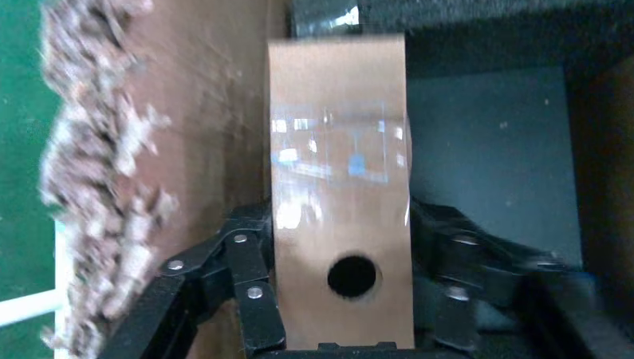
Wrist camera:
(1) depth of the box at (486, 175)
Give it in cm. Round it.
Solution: 27
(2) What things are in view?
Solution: A shiny tan rectangular piece with a round hole, black gripper fingers, a dark recessed tray, a rough-edged brown wall, a green surface and a white rod-like thing.
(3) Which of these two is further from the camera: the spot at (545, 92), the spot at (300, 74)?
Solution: spot at (545, 92)
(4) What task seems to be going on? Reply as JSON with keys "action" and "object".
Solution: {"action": "holding over or moving in or out of a dark tray", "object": "shiny tan rectangular piece with a round hole"}
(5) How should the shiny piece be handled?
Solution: Grip gently by its sides.
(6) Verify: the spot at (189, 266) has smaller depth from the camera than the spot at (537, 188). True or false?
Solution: true
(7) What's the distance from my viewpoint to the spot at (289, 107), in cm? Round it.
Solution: 14
